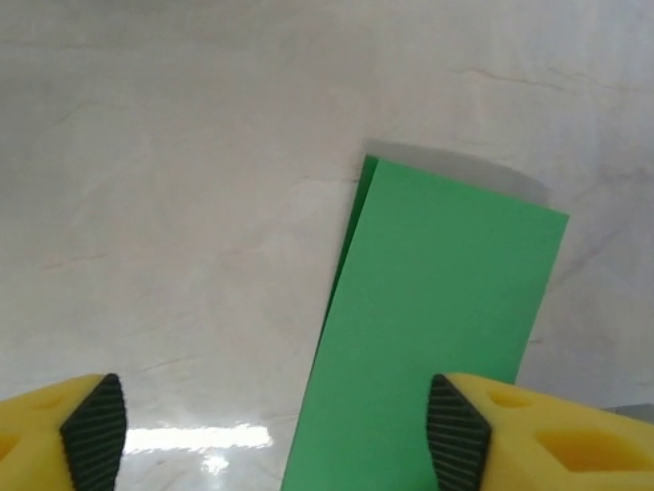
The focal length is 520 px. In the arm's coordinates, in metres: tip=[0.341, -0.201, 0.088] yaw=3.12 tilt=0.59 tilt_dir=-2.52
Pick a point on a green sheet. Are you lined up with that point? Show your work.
Green sheet: at (447, 261)
Where the gripper would land: (160, 301)
Error right in the image ≈ 0.110 m
Error up in the image ≈ 0.001 m
Image right, in the arm's axes = (cos(yaw), sin(yaw)) = (cos(3.12), sin(3.12)) = (-1.000, 0.022)
Image up, in the arm's axes = (-sin(yaw), cos(yaw)) = (-0.022, -1.000)
Move = error right · image right + error up · image up = 0.110 · (-1.000, 0.022) + 0.001 · (-0.022, -1.000) = (-0.110, 0.001) m
Goal = tip + move = (0.341, -0.201) + (-0.110, 0.001) = (0.231, -0.200) m
Distance to move = √((-0.110)² + 0.001²) = 0.110 m
Lined up (within 0.02 m)? 0.110 ≥ 0.02, so no
